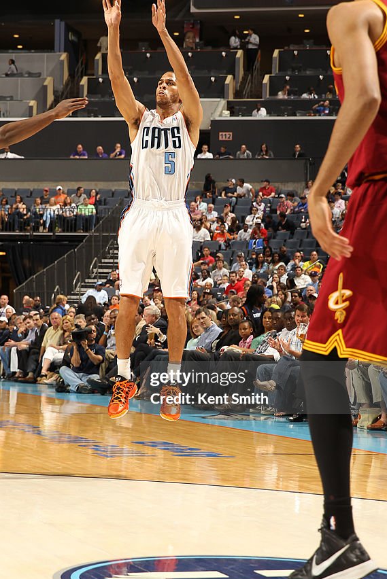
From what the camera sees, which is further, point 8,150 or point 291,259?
point 8,150

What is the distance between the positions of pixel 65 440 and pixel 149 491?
2.86 m

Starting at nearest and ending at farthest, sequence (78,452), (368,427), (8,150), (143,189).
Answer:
(143,189) → (78,452) → (368,427) → (8,150)

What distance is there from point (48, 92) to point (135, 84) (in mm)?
3748

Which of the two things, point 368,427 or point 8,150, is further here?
point 8,150

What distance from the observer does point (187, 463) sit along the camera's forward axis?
655 cm

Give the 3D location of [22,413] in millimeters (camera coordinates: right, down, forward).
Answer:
(-2046, 1487, 10233)

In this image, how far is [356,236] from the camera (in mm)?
2885

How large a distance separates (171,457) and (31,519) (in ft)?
8.91

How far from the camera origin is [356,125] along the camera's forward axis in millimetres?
2649

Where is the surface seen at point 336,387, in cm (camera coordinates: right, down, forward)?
(50, 34, 300)

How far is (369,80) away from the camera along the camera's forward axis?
2.64m

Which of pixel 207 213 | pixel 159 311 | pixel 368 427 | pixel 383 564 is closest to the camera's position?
pixel 383 564

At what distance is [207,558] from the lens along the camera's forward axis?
3.58m

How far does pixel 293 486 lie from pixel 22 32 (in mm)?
34733

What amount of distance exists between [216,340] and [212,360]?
50cm

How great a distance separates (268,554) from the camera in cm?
366

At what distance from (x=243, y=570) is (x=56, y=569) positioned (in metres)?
0.74

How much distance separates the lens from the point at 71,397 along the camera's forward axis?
1266cm

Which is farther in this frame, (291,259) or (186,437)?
(291,259)

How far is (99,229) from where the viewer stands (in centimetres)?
2193

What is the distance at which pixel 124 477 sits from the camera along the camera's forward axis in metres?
5.78

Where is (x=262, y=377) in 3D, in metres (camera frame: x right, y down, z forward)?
(0.81, 1.03, 10.00)
